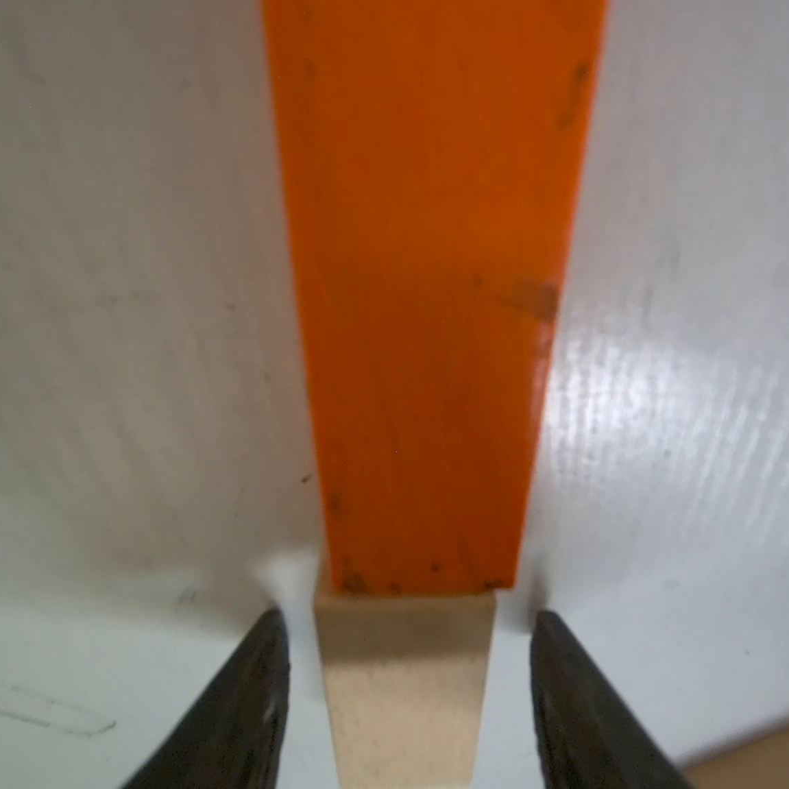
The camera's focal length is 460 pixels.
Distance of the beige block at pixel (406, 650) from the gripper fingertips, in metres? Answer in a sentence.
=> The straight-line distance between the gripper tips and the beige block at pixel (406, 650) is 0.021 m.
